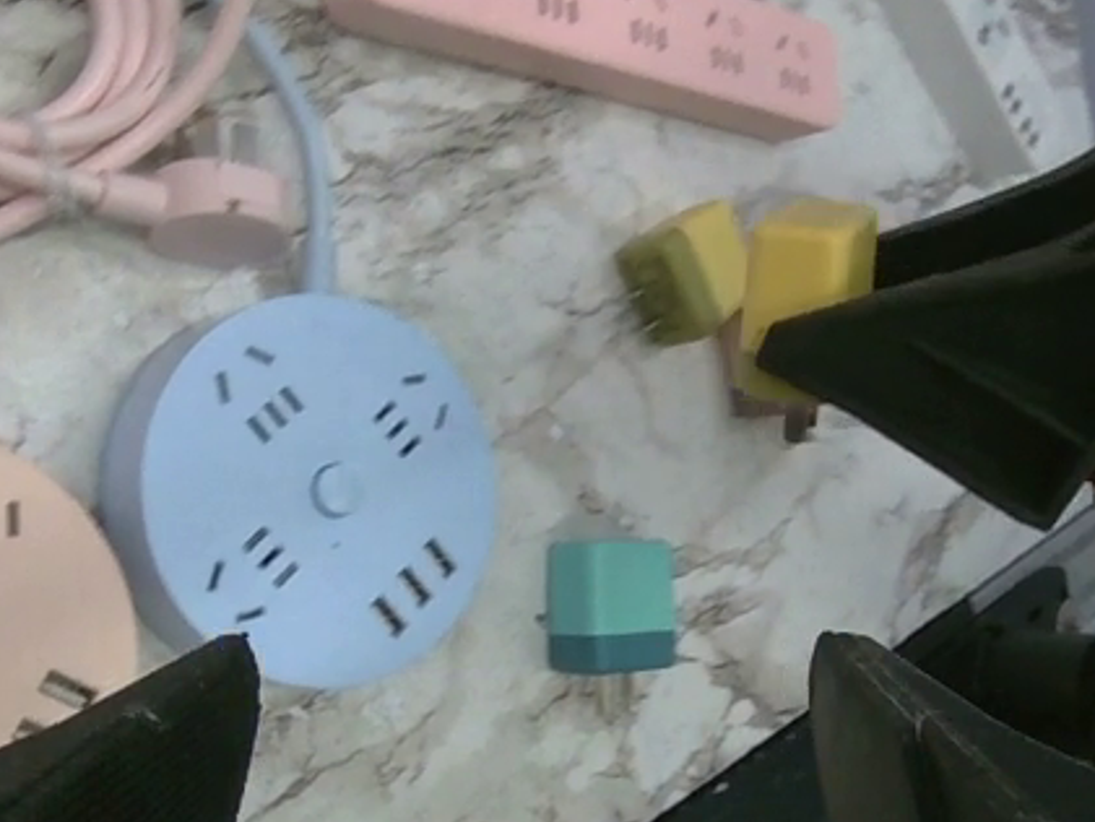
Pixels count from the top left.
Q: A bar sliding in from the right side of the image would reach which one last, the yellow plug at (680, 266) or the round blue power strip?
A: the round blue power strip
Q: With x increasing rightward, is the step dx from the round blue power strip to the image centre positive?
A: yes
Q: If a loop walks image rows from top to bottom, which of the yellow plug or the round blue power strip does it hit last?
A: the round blue power strip
